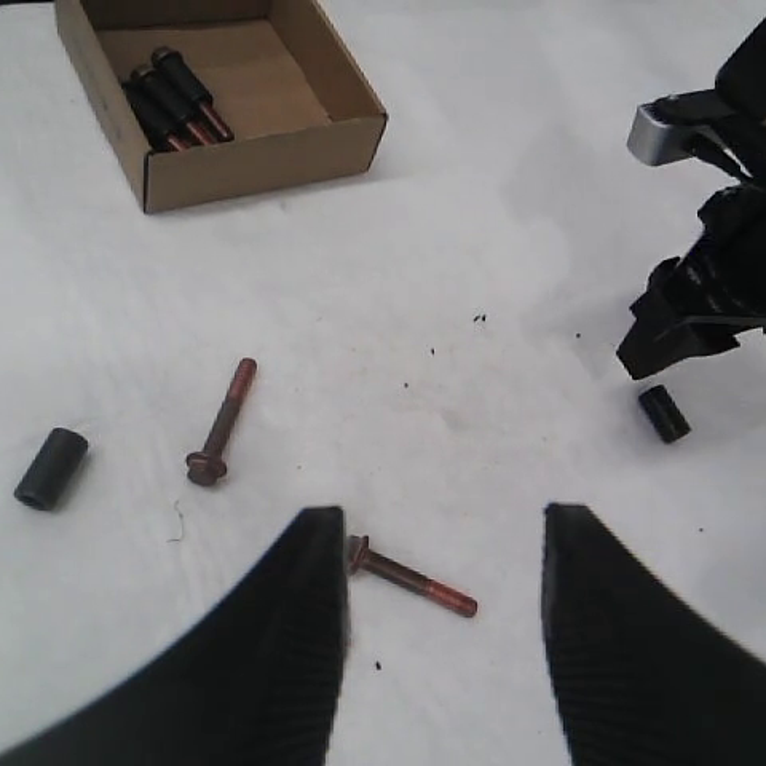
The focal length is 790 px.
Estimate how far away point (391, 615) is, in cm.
38.5
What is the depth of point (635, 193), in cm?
61.6
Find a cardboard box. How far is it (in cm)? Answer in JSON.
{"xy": [300, 107], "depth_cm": 53.7}
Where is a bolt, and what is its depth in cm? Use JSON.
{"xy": [205, 463], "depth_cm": 37.7}
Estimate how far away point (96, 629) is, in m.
0.341
